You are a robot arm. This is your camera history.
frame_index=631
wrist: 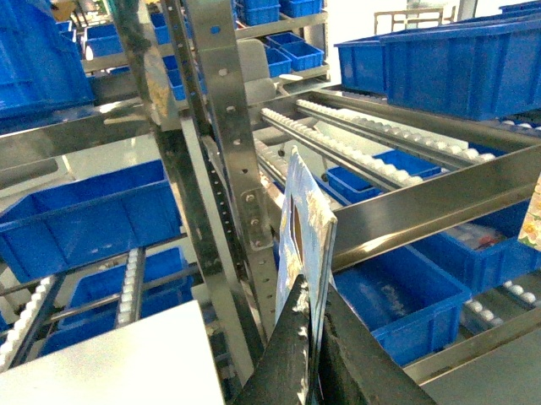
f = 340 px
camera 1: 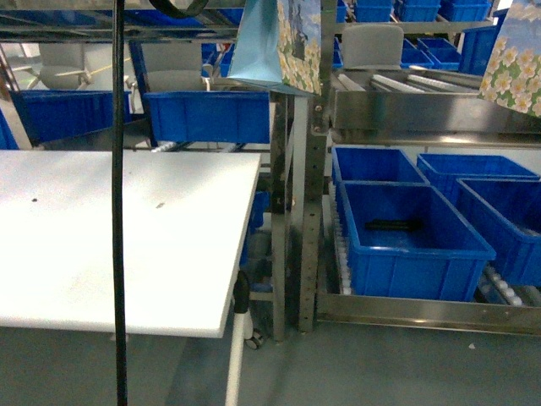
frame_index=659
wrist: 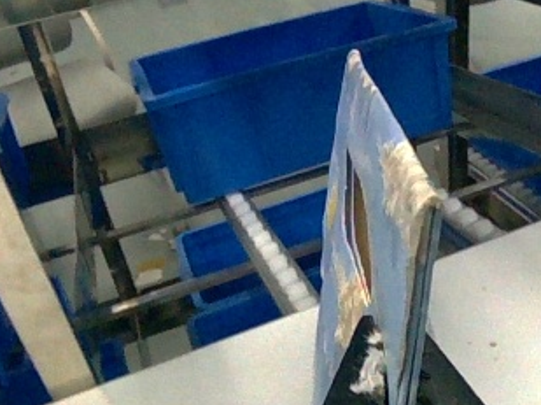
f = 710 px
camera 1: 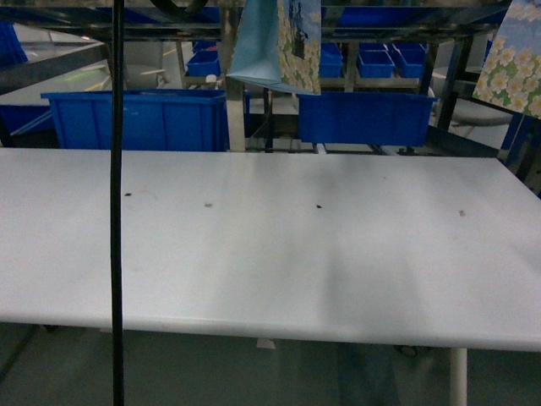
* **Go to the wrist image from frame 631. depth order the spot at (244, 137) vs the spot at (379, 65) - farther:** the spot at (379, 65)
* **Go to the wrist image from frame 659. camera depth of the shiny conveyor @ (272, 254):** 84.2 cm
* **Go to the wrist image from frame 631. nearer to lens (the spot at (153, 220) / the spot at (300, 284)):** the spot at (300, 284)
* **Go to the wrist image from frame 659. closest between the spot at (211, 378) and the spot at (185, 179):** the spot at (211, 378)
